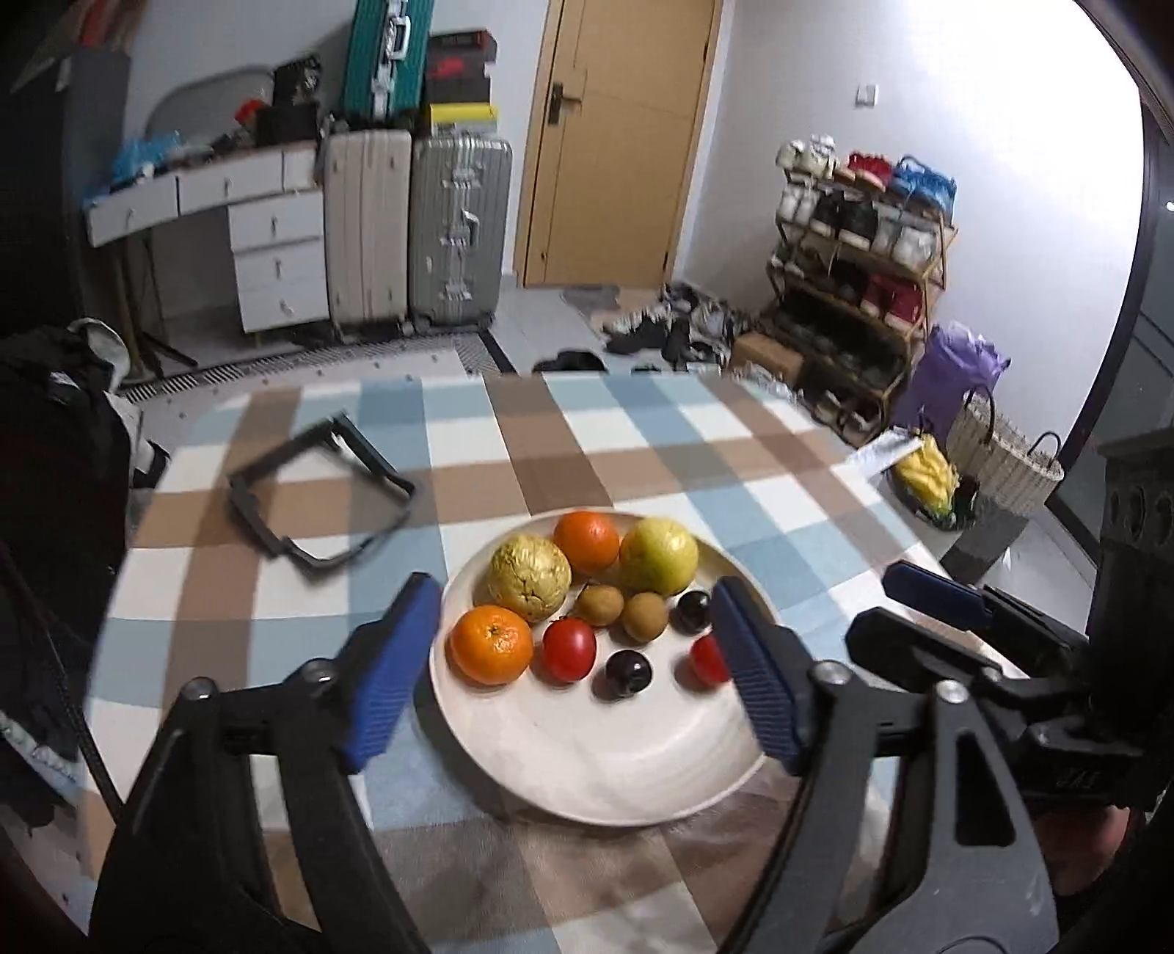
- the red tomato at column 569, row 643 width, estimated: 3 centimeters
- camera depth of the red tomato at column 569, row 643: 22 centimeters
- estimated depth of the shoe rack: 115 centimeters
